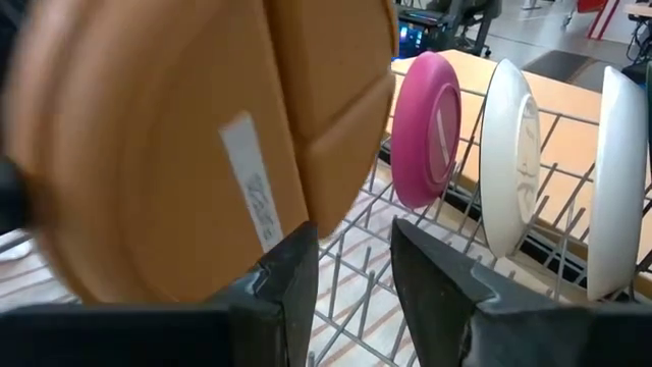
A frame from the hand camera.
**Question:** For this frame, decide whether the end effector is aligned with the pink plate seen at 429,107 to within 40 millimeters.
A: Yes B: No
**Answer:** B

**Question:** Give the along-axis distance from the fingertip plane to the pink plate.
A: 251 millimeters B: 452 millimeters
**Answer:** A

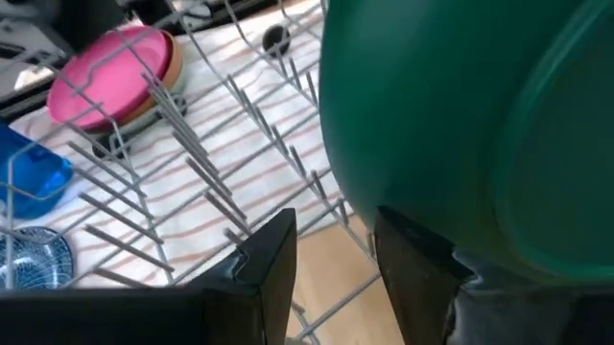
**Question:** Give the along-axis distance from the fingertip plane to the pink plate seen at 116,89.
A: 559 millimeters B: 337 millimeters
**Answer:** B

